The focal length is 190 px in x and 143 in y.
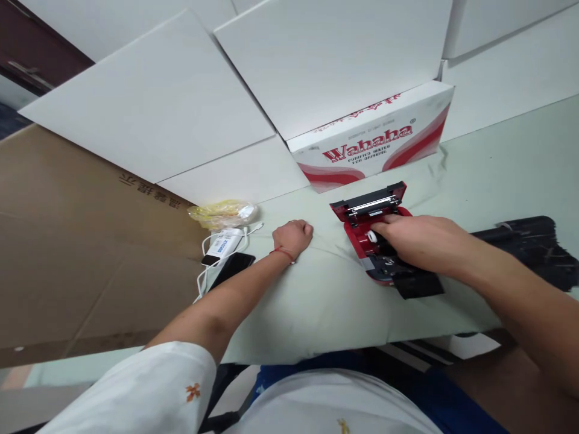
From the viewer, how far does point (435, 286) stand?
243 millimetres

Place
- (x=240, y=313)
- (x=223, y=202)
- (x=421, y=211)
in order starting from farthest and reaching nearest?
(x=223, y=202)
(x=421, y=211)
(x=240, y=313)

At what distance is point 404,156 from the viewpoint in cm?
46.4

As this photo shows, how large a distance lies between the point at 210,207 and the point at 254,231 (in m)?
0.164

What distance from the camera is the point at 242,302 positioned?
0.290m

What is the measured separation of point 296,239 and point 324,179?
21.9 centimetres

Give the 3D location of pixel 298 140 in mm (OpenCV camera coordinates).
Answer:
(20, -226, 425)

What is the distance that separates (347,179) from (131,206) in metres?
0.519

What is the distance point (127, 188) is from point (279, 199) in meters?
0.360

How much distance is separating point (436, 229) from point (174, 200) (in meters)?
0.608

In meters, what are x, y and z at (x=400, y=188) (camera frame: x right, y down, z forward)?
(0.173, -0.058, 0.283)

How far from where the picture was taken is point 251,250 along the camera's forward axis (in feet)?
1.715

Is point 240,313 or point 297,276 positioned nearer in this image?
point 240,313

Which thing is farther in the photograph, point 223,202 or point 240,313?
point 223,202

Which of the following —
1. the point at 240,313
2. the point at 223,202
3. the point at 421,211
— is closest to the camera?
the point at 240,313

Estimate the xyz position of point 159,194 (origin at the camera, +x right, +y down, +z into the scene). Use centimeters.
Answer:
(-33.6, -7.9, 52.4)

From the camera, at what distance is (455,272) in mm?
173

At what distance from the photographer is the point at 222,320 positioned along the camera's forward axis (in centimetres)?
26.3

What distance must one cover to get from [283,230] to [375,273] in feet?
0.788

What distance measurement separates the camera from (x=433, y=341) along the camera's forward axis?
641 mm

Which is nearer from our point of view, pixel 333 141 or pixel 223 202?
pixel 333 141

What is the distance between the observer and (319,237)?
0.452 meters

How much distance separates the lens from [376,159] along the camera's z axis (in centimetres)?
45.5
